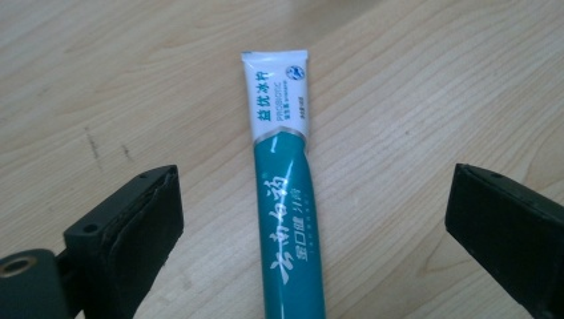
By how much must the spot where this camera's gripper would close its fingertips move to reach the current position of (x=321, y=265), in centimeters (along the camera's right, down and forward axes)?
(1.1, 4.7, 3.6)

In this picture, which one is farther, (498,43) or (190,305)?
(498,43)

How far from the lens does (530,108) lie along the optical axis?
0.176m

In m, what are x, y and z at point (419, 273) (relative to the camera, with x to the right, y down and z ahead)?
(0.075, 0.062, 0.156)

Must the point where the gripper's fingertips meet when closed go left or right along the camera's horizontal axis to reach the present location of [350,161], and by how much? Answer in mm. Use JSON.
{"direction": "right", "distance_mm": 33}

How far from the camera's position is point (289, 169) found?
0.527 ft

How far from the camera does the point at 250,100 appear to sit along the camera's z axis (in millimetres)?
186

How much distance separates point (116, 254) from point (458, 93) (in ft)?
0.668

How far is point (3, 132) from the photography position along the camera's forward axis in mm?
225

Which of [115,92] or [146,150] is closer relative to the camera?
[146,150]

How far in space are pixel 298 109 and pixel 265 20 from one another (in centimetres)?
9.3

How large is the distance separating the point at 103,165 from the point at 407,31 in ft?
0.777

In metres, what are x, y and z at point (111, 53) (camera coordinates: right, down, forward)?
(-0.141, -0.087, 0.236)

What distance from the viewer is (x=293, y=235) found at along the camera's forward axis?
146 millimetres

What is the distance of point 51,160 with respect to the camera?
0.211 meters

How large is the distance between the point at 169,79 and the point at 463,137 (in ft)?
0.680

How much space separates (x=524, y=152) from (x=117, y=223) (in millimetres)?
208

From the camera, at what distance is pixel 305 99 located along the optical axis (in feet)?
0.607

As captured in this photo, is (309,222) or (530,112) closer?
(309,222)

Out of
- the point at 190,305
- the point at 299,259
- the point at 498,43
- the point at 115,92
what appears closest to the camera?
the point at 299,259

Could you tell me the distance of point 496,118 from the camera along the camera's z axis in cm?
17.7

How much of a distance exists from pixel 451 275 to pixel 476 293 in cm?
1.4

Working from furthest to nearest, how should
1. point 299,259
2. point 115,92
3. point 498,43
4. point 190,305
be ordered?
point 115,92, point 498,43, point 190,305, point 299,259

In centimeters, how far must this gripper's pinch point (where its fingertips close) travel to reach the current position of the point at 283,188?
4.4

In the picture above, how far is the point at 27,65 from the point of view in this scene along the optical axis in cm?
24.4

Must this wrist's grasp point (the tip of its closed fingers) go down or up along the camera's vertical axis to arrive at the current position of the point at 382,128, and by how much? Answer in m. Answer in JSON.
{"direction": "up", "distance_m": 0.028}

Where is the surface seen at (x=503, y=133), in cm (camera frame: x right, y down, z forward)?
(13.4, -1.6, 17.3)
